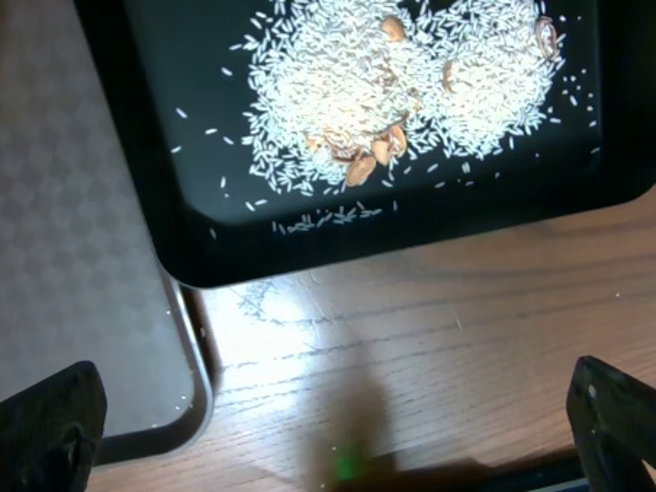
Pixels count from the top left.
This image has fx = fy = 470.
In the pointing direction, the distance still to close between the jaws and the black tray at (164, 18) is 0.199 m.
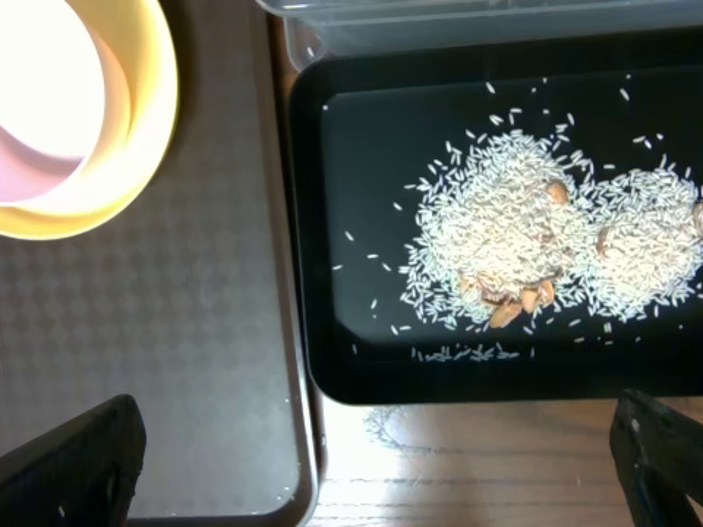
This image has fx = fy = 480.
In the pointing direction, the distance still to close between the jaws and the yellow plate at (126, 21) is 0.236 m.
